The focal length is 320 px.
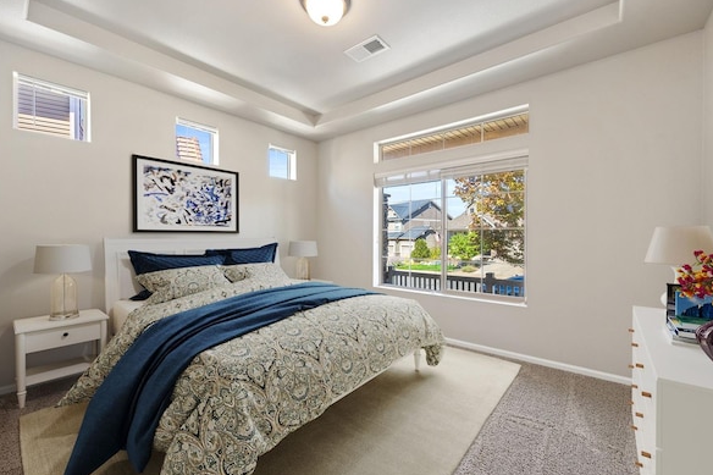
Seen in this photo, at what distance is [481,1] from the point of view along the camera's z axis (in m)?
2.33

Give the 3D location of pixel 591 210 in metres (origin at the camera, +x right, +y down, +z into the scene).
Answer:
(2.03, -0.23, 2.74)

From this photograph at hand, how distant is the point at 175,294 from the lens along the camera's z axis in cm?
260

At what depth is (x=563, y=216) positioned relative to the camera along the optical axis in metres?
2.89

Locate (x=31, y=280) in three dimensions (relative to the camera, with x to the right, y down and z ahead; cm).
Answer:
(-265, 35, 267)

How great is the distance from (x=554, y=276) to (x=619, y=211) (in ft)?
2.41

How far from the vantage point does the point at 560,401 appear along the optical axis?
2.33 m

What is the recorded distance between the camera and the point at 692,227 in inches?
66.6

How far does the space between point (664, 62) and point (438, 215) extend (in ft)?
7.37

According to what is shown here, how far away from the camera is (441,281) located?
385cm

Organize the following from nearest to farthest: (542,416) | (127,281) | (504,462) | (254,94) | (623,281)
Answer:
(504,462)
(542,416)
(623,281)
(127,281)
(254,94)

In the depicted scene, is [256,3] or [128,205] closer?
[256,3]

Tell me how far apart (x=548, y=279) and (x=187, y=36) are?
383 centimetres

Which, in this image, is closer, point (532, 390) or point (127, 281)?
point (532, 390)

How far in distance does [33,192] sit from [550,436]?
4.21m

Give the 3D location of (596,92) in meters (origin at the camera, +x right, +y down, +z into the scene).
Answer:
(2.04, -1.23, 2.73)

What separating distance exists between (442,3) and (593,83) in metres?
1.51

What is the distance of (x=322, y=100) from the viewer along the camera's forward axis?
3978 mm

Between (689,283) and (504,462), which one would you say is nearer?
(689,283)

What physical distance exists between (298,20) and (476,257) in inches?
110

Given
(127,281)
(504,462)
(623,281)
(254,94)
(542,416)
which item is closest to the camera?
(504,462)

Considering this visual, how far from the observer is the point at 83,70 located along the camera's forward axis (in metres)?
2.94

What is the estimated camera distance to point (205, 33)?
2.74 meters
